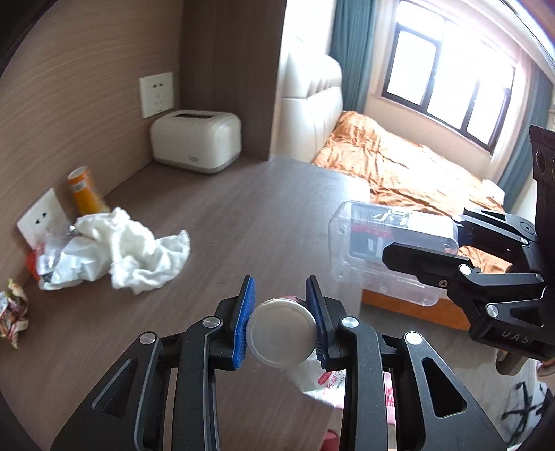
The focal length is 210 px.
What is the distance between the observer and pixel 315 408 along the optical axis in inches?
5.32

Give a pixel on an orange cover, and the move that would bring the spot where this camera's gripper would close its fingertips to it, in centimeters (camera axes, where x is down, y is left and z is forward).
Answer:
[399, 173], offset (-38.7, -73.3, 97.8)

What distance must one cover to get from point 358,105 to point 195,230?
2.28 metres

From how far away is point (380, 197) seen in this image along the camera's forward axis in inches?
34.52

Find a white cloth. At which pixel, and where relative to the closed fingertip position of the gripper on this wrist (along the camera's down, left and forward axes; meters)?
(139, 253), offset (-0.010, 0.158, 0.075)

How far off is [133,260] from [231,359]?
0.662 feet

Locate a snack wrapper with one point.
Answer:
(12,312)

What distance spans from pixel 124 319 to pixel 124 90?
14.15 inches

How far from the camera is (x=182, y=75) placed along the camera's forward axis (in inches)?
13.15

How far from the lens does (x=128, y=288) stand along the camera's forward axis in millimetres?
191

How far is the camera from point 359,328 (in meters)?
0.07

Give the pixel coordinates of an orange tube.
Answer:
[85,191]

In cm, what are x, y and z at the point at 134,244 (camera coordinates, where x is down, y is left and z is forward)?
(1.4, 16.4, 20.3)

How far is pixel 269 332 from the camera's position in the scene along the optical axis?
0.261 ft

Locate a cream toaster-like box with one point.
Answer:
(196, 141)

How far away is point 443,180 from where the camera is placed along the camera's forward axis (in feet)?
3.98

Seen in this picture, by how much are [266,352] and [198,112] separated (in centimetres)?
42.6

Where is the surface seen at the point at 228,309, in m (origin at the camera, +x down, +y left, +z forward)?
(0.035, 0.023, 0.091)

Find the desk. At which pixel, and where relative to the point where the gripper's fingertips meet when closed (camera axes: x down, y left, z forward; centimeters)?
[243, 215], offset (-5.8, 4.8, 16.4)

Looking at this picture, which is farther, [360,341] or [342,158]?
[342,158]

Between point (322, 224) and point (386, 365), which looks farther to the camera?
point (322, 224)

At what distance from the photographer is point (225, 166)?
1.207 ft

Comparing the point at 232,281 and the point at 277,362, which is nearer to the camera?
the point at 277,362
